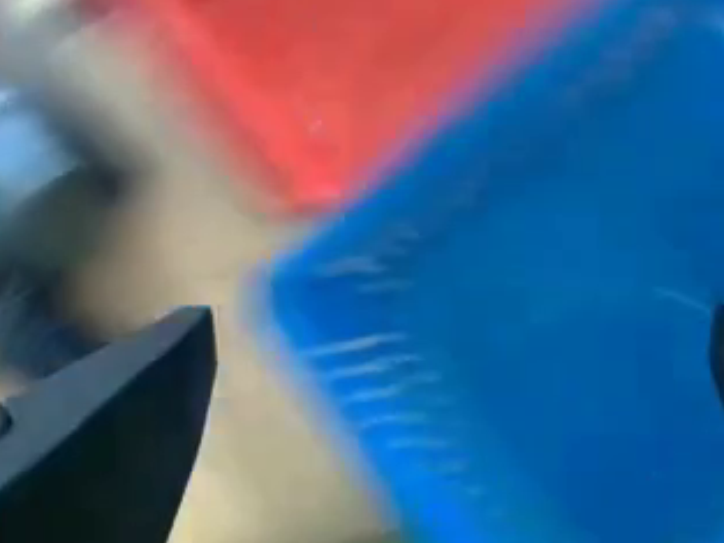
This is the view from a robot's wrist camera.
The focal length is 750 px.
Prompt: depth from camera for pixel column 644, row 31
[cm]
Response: I'd say 17.0 cm.

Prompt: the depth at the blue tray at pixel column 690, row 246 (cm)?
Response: Roughly 20.1 cm.

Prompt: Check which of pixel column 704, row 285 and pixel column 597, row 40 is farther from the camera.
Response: It's pixel column 704, row 285.

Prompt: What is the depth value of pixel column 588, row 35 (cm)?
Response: About 16.1 cm.

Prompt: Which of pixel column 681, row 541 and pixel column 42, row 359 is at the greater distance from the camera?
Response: Pixel column 42, row 359.

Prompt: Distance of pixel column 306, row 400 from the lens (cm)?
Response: 23.0 cm.

